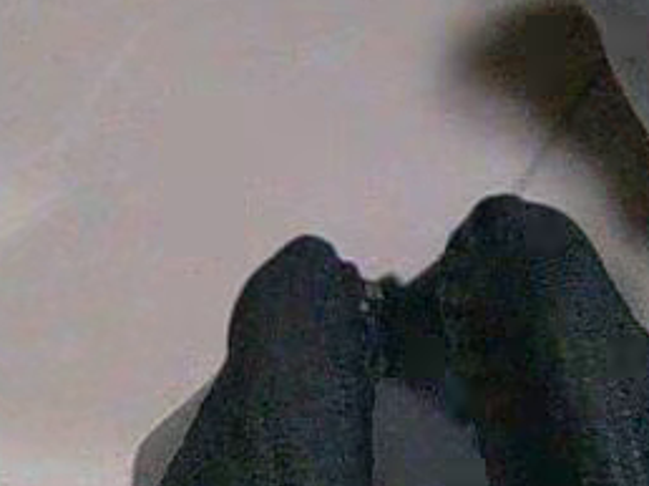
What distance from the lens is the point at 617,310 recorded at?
78 mm

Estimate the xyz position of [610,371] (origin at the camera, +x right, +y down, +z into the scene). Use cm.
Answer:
(2.0, 0.9, 7.2)

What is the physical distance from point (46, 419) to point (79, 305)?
55mm

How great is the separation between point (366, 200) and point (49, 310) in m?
0.16

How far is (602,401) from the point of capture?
0.07 metres

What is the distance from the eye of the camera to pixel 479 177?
1.434 ft

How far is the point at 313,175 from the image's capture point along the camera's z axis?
45.2 cm

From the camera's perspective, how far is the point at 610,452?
6.7 cm

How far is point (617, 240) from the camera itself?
0.43 metres

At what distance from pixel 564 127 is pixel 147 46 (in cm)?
19.6

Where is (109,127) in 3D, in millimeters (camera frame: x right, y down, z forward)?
(-102, -55, 481)

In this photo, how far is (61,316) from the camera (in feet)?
1.58

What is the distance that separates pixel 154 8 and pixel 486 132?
16.8 centimetres

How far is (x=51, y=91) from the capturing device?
0.49m

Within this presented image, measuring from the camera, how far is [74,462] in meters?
0.47

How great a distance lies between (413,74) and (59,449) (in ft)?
0.78

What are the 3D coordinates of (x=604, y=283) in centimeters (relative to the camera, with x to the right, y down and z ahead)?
(2.3, 0.3, 8.3)
